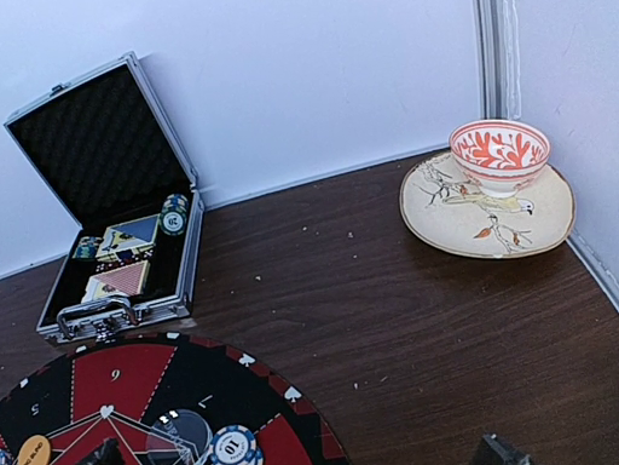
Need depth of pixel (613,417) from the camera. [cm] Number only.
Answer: 22.9
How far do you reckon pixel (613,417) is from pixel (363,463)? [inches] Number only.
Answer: 7.8
